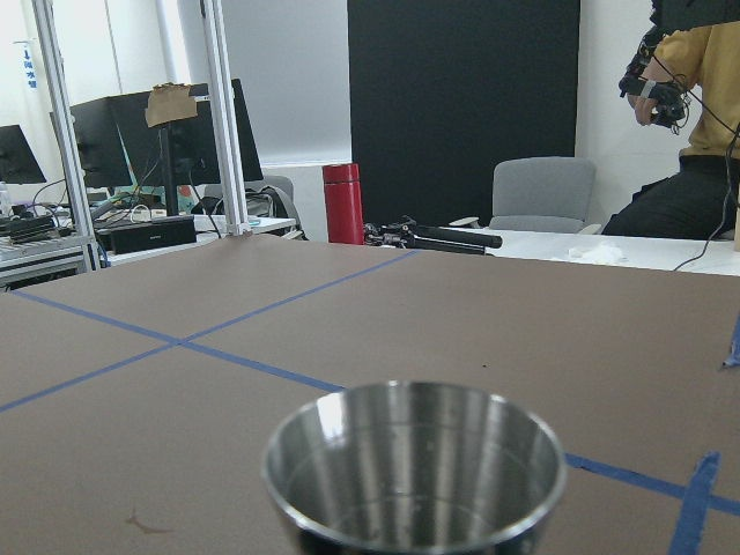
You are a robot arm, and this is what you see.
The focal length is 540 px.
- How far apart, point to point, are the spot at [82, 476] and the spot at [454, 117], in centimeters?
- 249.8 centimeters.
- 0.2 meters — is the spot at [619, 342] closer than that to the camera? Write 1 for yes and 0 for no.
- 0
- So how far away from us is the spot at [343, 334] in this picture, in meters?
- 0.475 meters.
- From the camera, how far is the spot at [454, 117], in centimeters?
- 256.0 centimeters.
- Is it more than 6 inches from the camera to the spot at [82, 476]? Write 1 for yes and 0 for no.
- 1
